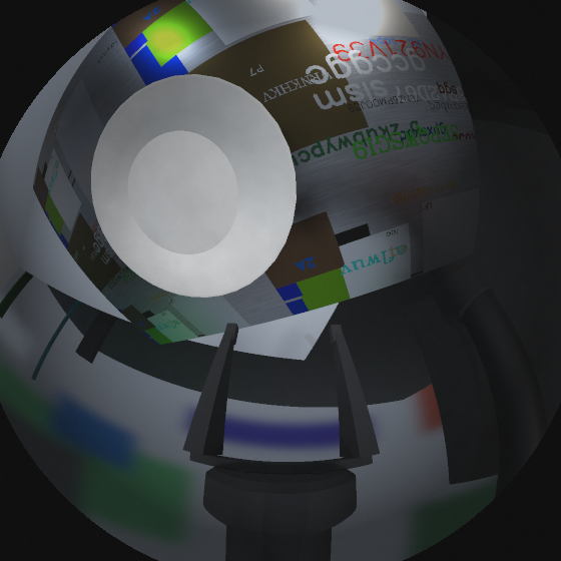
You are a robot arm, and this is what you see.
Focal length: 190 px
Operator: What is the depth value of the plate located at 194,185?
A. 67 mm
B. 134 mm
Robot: B
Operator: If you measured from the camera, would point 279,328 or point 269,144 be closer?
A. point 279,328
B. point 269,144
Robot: B
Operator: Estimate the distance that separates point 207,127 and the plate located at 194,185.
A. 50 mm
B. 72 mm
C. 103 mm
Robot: A
